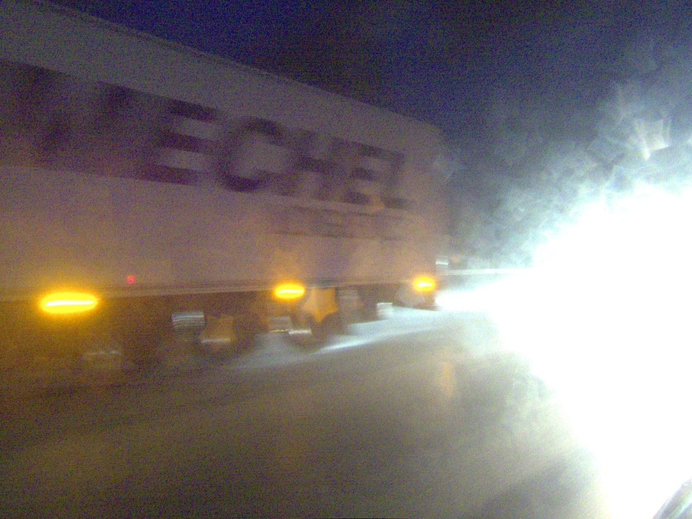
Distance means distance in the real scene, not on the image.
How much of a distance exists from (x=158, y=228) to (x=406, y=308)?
437 cm

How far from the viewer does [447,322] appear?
8880 millimetres

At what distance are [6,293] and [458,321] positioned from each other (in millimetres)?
7092

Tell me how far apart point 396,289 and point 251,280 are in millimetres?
2818

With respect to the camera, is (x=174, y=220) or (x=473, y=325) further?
(x=473, y=325)

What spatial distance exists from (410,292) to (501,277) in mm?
24286

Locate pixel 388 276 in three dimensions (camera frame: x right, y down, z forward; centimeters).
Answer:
(76, 29, 755)

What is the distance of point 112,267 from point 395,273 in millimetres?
4540

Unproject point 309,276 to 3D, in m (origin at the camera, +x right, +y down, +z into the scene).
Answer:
(-0.55, 0.24, 6.54)

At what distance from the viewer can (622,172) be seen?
179 ft

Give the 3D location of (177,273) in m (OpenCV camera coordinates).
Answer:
(-2.06, 0.17, 5.38)

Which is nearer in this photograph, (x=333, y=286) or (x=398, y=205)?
(x=333, y=286)

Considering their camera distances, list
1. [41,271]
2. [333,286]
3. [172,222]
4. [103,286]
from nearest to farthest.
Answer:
1. [41,271]
2. [103,286]
3. [172,222]
4. [333,286]

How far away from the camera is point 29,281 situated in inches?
175

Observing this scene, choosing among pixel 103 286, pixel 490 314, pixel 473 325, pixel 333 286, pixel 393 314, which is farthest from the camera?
pixel 490 314

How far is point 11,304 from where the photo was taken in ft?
14.3

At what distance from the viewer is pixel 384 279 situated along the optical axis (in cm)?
753

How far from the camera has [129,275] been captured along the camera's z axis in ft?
16.5

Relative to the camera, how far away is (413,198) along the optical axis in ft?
26.0

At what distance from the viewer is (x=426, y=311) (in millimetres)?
7856

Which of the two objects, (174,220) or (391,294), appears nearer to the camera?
(174,220)

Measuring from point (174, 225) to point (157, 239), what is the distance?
0.84ft

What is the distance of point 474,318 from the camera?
10.4m
